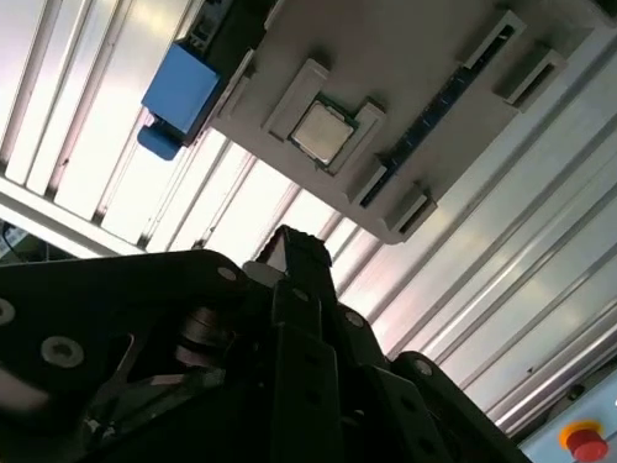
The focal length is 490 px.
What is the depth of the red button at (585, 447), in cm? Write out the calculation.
Real size ≈ 2.8 cm
Opposite edges: (575, 458), (598, 434)
Size in the image = √((598 − 575)² + (458 − 434)²) = 33 px
Distance = focal length × real size / size in the image = 490 × 2.8 / 33 = 41.6 cm
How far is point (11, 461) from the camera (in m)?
0.066
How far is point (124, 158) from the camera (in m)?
0.366
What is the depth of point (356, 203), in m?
0.342
